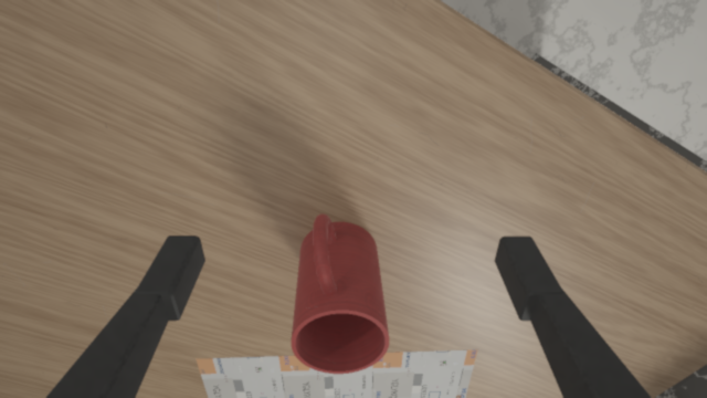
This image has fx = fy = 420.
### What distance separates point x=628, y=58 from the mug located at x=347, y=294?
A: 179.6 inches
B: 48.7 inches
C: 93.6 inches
B: 48.7 inches

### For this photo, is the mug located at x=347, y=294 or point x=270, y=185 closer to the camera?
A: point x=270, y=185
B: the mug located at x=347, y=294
B: the mug located at x=347, y=294

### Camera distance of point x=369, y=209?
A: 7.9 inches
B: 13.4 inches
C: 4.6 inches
B: 13.4 inches

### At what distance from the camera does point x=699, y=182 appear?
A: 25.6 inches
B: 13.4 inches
B: 13.4 inches

